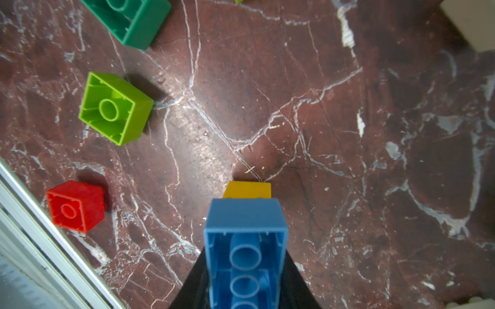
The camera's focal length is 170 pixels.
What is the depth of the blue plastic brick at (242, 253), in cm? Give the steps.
Physical size ≈ 3.2 cm
Endpoints: (205, 253), (285, 253)
Size in the image = 285 - 205 = 80 px
Distance = focal length * physical size / size in the image = 170 * 3.2 / 80 = 6.8 cm
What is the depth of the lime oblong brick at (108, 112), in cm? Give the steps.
Physical size ≈ 3.6 cm
Endpoints: (97, 130), (129, 83)
Size in the image = sqrt((129 - 97)^2 + (130 - 83)^2) = 57 px
Distance = focal length * physical size / size in the image = 170 * 3.6 / 57 = 10.7 cm
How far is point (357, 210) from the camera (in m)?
0.131
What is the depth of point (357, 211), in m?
0.131
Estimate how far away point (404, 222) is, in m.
0.129
